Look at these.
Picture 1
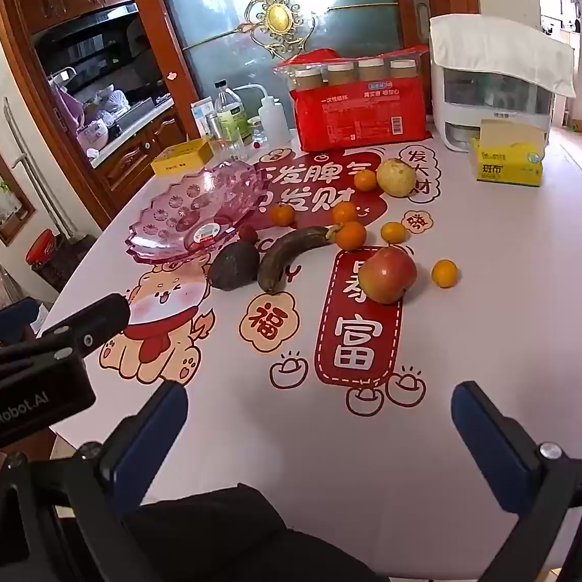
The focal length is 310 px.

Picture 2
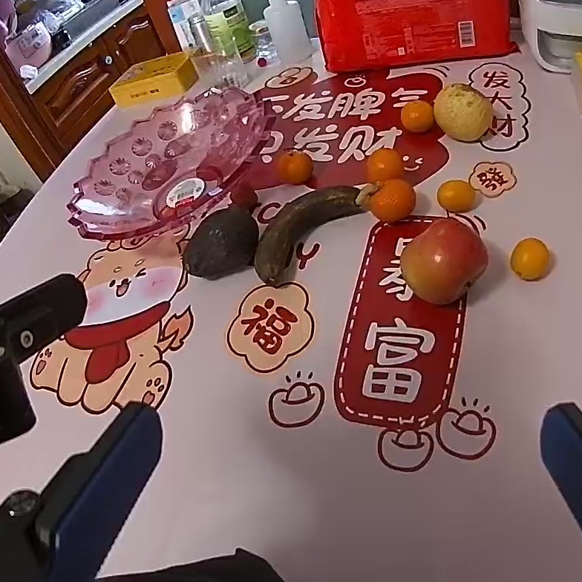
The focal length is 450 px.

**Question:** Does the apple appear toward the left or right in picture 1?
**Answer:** Right

